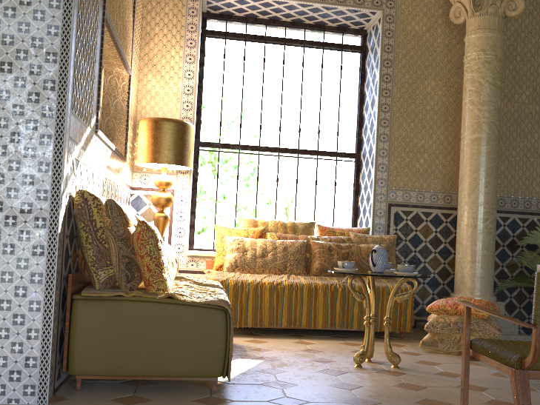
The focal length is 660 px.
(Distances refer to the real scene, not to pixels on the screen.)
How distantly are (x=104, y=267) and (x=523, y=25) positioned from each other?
27.2 feet

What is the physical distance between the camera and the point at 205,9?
35.8 ft

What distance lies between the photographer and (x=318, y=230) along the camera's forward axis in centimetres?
998

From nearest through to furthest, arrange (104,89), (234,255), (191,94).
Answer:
1. (104,89)
2. (234,255)
3. (191,94)

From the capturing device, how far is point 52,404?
477cm

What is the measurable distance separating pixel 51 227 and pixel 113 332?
0.97 metres

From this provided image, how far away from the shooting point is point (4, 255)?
4.75 meters

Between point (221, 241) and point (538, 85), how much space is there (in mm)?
5788

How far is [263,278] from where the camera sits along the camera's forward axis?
28.8 ft

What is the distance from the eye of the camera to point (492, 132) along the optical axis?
948cm

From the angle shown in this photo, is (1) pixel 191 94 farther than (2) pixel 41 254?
Yes

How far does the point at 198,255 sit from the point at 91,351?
474 cm

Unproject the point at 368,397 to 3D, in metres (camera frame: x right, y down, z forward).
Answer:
(0.82, 1.62, 5.38)

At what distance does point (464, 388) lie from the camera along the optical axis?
435cm

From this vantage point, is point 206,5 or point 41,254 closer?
point 41,254

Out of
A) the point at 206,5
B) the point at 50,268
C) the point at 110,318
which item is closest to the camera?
the point at 50,268

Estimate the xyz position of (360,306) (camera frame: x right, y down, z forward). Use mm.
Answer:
(1215, 1395, 8720)

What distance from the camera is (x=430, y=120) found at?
1034cm

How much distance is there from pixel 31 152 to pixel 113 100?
3796mm

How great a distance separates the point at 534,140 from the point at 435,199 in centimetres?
197

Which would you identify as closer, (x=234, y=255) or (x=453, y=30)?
(x=234, y=255)

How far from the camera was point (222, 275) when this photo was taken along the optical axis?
28.8 ft

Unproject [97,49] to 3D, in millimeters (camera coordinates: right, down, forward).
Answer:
(-1579, -1399, 6189)
